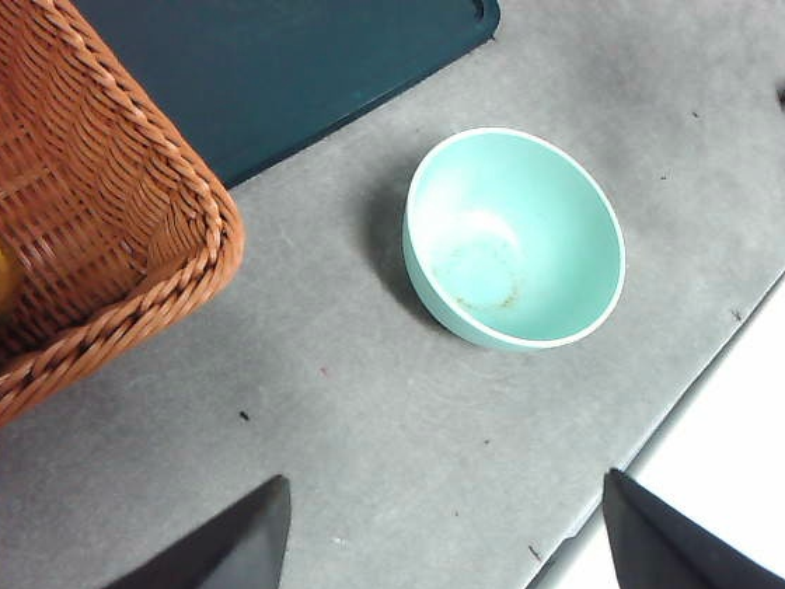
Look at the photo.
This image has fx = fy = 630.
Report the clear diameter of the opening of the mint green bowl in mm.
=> 113
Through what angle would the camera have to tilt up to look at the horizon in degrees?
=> 63
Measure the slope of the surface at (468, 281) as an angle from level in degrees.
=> 4
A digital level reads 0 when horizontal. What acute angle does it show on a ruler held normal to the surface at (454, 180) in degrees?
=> 18
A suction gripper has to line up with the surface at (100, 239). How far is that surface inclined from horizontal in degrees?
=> 2
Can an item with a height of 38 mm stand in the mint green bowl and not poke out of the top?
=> yes
